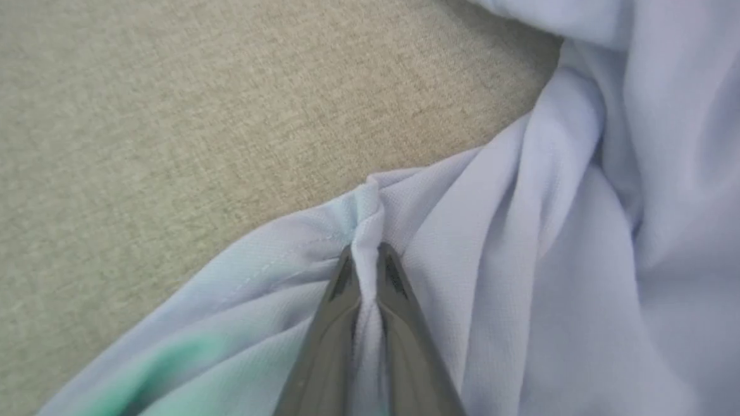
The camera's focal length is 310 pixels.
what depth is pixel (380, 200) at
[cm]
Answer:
10.8 cm.
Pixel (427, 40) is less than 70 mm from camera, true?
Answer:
Nope.
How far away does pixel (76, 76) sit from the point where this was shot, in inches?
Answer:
4.7 in.
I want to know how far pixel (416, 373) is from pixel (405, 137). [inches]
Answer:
3.5 in.
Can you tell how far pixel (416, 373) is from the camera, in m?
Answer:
0.061 m.
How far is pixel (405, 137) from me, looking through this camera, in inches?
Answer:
4.9 in.
